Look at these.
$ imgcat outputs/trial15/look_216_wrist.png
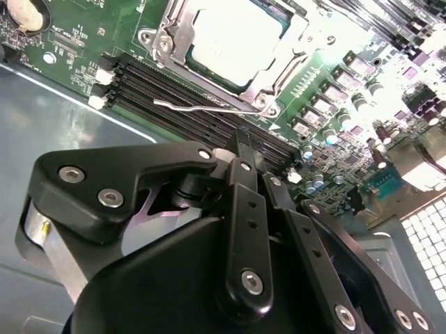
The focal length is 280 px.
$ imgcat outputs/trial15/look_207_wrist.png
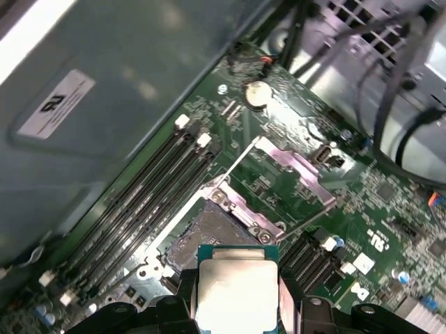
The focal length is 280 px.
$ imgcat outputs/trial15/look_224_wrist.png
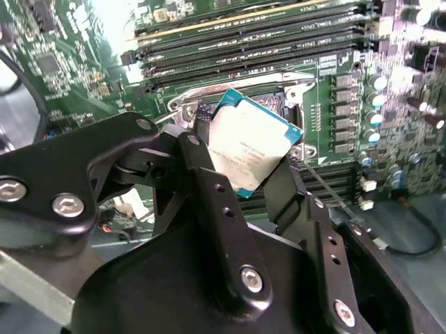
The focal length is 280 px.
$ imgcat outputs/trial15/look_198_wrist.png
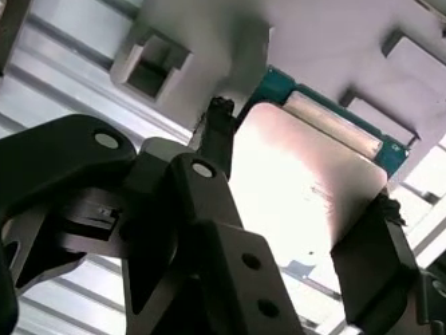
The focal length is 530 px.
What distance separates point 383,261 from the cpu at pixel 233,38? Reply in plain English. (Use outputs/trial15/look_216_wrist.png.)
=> Best guess: 173 mm.
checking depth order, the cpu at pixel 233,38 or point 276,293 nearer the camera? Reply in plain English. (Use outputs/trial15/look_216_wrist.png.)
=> It looks like point 276,293 is nearer.
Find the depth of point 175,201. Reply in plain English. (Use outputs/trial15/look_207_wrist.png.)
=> Point 175,201 sits about 208 mm away.
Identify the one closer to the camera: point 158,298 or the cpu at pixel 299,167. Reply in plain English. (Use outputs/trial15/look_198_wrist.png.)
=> I'd say point 158,298.
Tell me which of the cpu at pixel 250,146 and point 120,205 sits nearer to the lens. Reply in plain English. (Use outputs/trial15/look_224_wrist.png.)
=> The cpu at pixel 250,146, it seems.
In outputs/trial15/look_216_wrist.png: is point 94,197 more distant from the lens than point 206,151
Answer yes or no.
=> no
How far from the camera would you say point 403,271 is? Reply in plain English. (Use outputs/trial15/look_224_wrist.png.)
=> 190 mm.
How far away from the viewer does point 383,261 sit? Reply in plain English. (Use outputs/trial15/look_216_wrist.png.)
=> Roughly 184 mm from the viewpoint.
